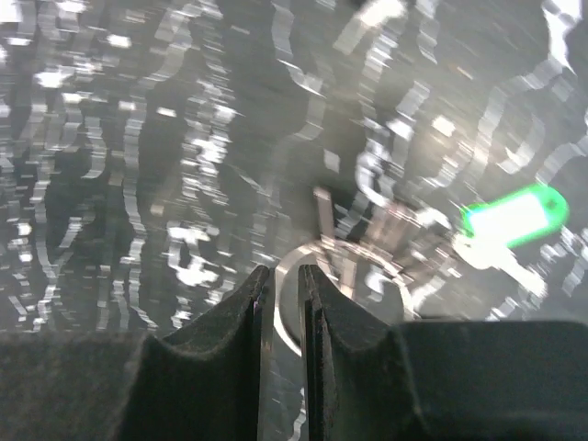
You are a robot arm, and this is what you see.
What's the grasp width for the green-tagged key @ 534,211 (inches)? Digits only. 1.1
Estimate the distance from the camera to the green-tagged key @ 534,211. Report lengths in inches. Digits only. 7.1
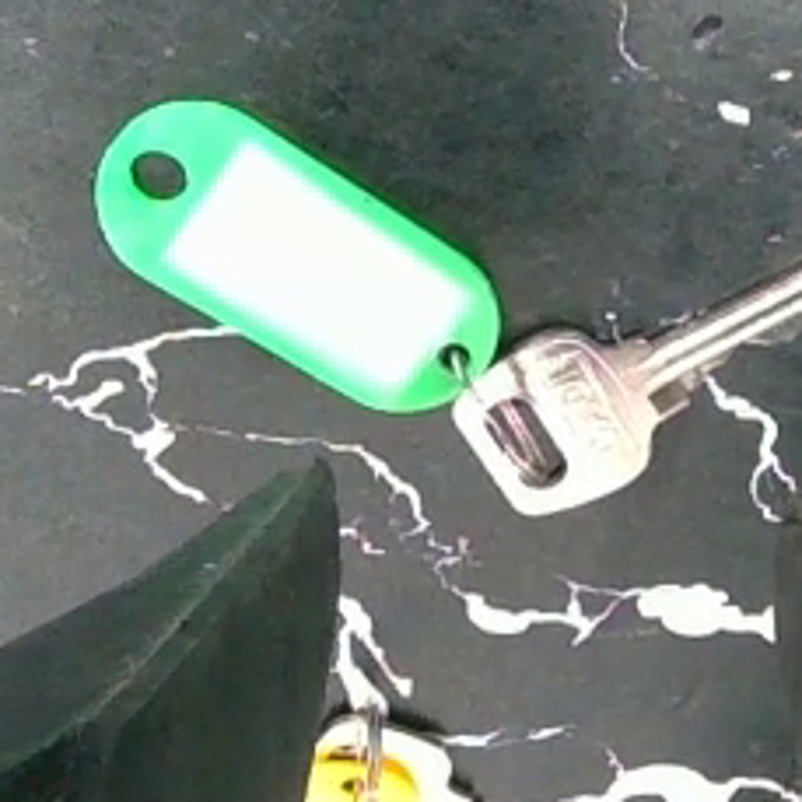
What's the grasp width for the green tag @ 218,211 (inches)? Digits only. 0.9
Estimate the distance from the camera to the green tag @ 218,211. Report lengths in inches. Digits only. 5.9
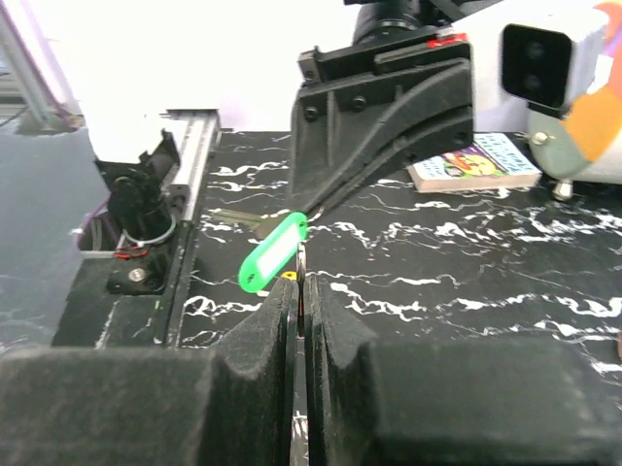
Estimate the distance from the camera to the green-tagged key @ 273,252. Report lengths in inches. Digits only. 7.0
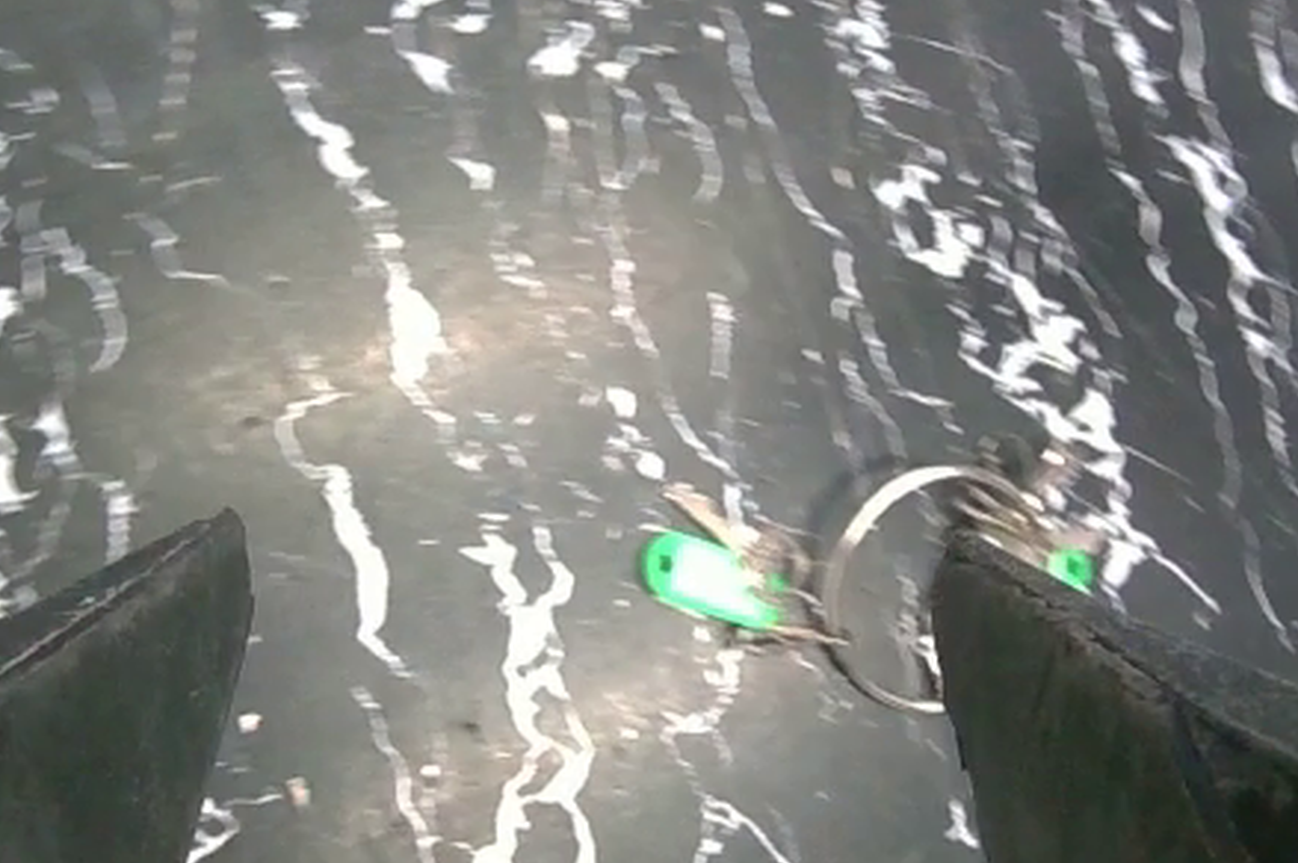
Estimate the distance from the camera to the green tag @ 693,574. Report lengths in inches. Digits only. 14.3
